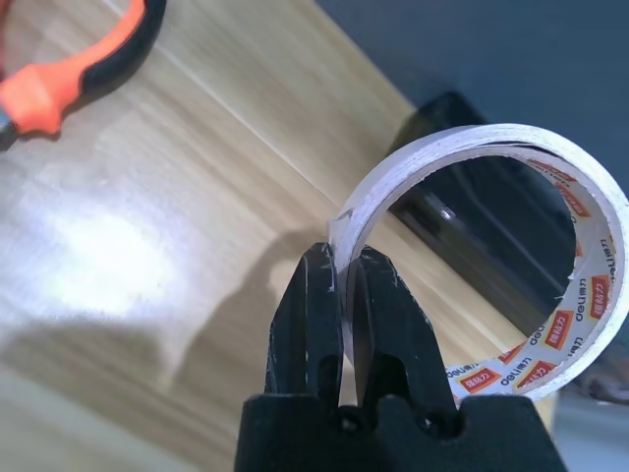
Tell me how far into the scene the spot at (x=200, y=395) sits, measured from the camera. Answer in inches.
6.3 inches.

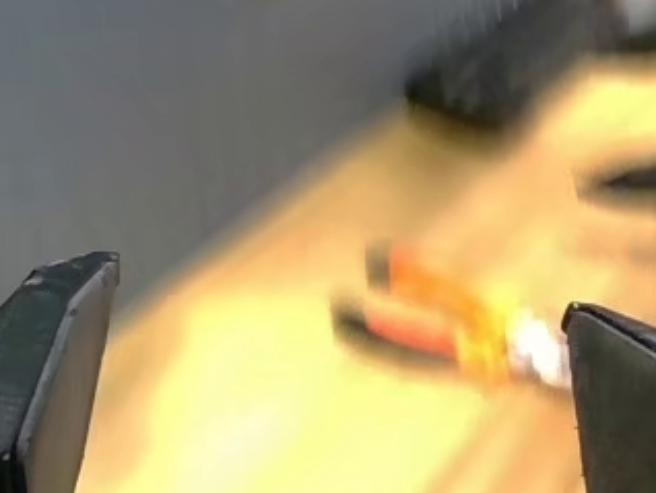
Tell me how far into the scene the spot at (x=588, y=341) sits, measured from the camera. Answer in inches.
4.5 inches.

